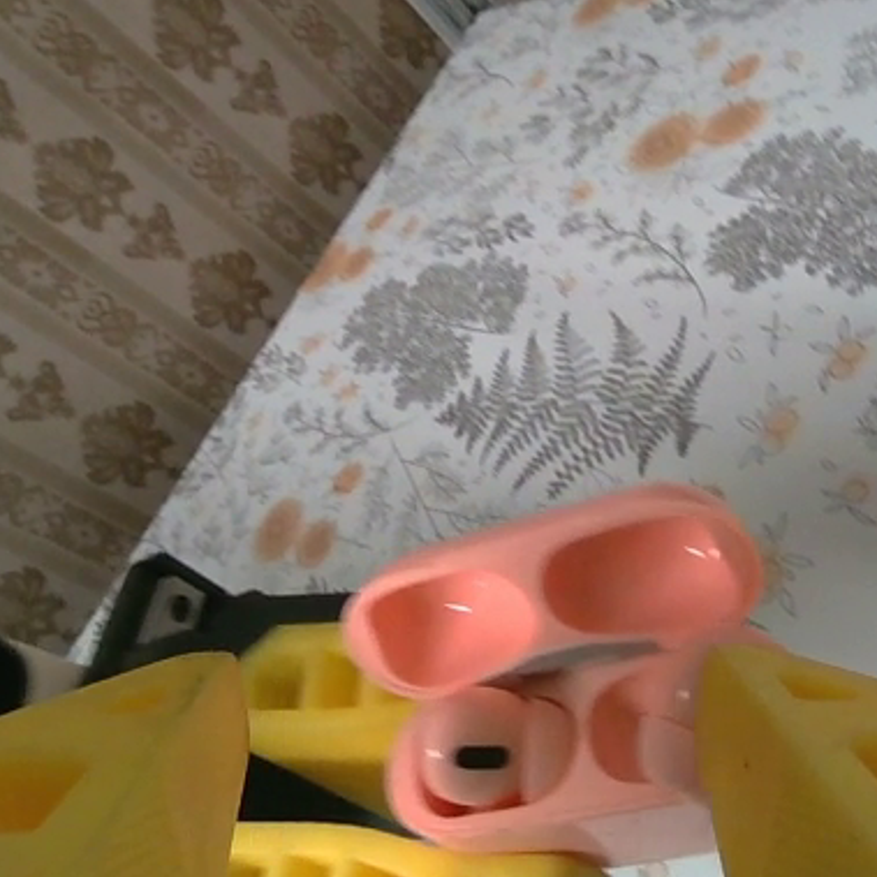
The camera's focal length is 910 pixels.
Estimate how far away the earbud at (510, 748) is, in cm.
12.1
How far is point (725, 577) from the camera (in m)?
0.119
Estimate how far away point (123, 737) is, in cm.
7.2
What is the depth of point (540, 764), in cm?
12.0
